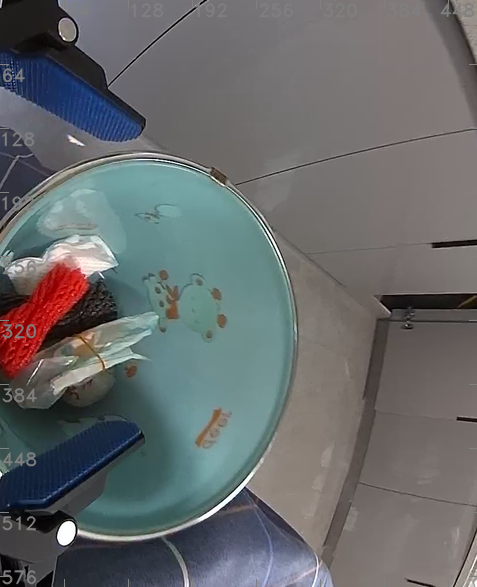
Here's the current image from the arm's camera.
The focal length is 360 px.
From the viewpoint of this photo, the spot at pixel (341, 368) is 1.498 m away.
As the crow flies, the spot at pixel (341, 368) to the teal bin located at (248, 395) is 1.333 m.
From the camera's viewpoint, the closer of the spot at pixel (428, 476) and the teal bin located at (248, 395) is the teal bin located at (248, 395).
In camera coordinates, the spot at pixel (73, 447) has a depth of 0.087 m.
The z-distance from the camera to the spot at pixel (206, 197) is 0.220 m.
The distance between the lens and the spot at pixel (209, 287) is 0.301 m.
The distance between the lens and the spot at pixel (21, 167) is 0.311 m.
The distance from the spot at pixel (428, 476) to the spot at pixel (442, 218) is 1.196 m.
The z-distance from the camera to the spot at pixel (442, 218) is 0.721 m.
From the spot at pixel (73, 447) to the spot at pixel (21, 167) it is 0.340 m.
